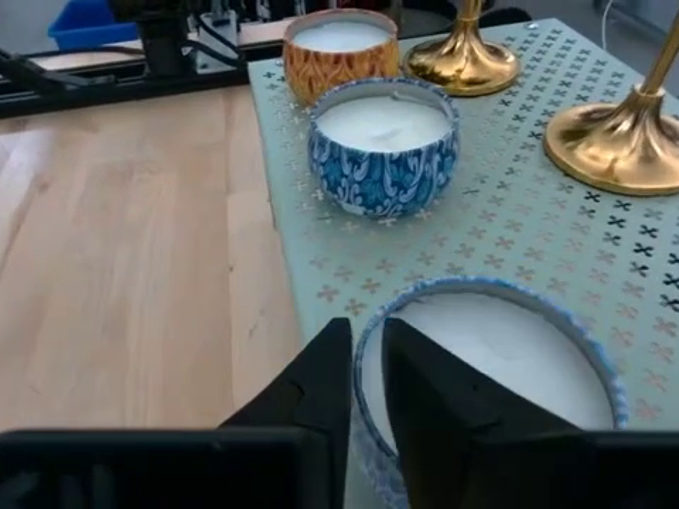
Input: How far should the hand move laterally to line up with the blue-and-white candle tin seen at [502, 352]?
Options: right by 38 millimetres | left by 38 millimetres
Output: right by 38 millimetres
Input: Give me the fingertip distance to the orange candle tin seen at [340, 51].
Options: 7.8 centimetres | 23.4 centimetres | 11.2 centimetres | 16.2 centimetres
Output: 16.2 centimetres
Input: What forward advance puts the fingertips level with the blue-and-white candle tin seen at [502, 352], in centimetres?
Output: 0.8 centimetres
